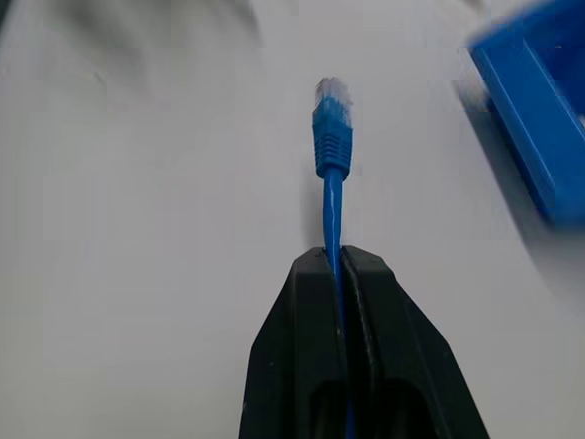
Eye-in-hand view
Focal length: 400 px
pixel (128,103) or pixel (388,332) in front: pixel (388,332)
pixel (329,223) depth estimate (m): 0.101
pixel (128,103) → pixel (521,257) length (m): 0.206
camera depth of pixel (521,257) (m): 0.195
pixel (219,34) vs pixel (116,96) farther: pixel (219,34)
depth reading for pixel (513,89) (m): 0.211
